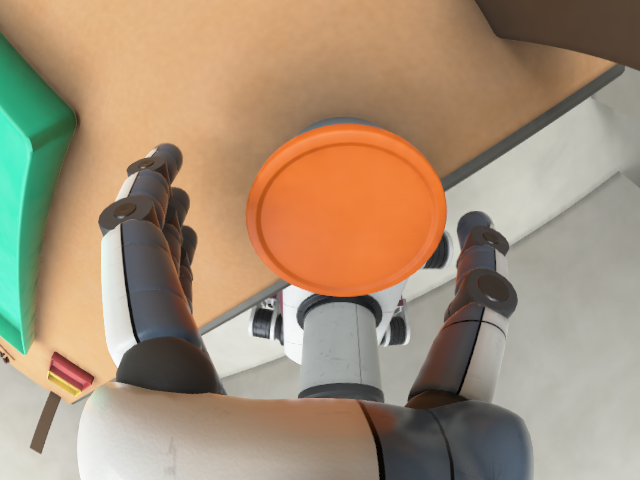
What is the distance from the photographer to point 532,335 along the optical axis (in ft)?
2.96

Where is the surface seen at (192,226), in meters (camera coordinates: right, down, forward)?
(-0.093, -0.010, 0.199)

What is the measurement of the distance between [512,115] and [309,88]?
12.2cm

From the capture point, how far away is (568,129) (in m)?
0.83

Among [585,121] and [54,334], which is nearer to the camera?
[54,334]

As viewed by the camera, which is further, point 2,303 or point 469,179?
point 469,179

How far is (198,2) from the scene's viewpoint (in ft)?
0.35

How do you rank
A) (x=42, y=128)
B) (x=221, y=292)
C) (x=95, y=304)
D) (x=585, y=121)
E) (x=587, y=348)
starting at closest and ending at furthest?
(x=42, y=128)
(x=221, y=292)
(x=95, y=304)
(x=587, y=348)
(x=585, y=121)

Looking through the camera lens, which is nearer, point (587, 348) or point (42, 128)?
point (42, 128)

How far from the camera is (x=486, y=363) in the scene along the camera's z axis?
0.06m

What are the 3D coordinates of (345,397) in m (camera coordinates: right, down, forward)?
(0.042, 0.262, 0.437)

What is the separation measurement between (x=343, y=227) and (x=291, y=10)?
112mm

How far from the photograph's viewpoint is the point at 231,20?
11.5cm

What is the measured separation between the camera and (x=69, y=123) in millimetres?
132

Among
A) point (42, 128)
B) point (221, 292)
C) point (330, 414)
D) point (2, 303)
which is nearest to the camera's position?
point (330, 414)

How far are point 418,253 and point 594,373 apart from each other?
1.12 metres

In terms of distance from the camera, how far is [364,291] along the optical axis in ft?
0.52

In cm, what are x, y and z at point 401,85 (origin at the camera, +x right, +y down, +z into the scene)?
(4.3, -8.2, 13.7)

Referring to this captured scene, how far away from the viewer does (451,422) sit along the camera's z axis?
0.04 m

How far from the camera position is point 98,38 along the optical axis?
0.362 feet

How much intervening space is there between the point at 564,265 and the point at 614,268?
24.3 centimetres

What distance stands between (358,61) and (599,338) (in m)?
1.22

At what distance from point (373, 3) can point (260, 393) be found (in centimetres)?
207.1
